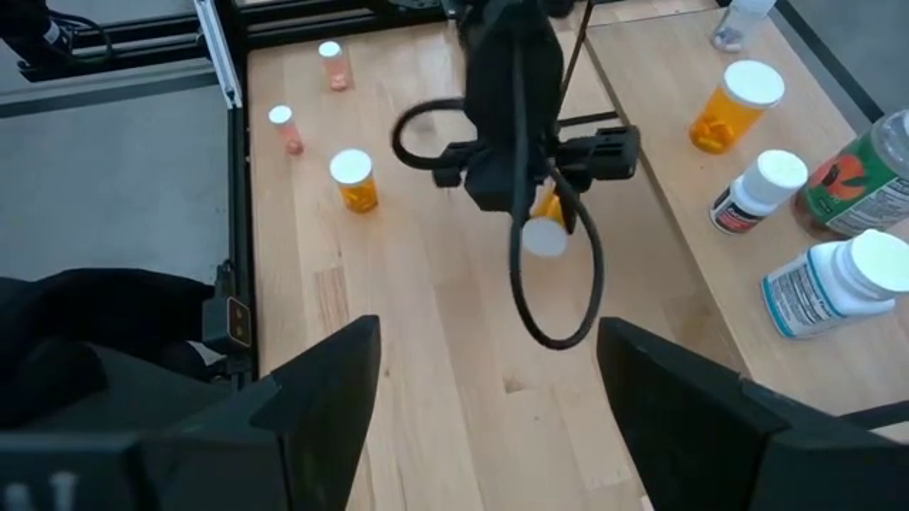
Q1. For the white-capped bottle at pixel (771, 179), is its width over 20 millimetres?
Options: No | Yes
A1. Yes

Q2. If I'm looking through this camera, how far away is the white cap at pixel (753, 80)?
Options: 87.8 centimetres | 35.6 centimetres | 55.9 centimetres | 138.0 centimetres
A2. 35.6 centimetres

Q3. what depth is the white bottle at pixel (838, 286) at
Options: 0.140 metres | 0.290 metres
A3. 0.290 metres

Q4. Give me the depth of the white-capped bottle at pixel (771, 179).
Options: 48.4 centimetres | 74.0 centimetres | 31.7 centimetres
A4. 31.7 centimetres

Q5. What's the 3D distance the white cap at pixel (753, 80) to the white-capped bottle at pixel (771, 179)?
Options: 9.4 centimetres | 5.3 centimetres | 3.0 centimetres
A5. 9.4 centimetres

